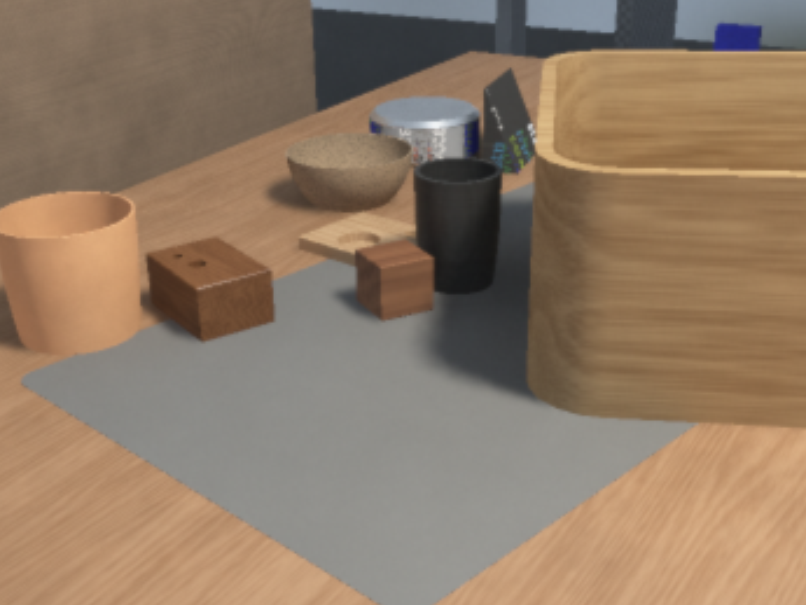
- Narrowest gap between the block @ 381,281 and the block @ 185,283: 5 cm
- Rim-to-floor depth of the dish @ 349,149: 3 cm
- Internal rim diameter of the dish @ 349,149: 8 cm
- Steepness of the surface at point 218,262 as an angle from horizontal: 0°
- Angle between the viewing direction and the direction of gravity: 66°
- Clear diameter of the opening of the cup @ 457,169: 4 cm
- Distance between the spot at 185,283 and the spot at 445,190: 15 cm
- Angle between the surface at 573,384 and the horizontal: 90°
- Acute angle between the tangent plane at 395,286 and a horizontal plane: 90°
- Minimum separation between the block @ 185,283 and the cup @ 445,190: 9 cm
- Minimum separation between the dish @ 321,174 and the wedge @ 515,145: 7 cm
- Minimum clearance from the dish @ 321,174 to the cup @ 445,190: 10 cm
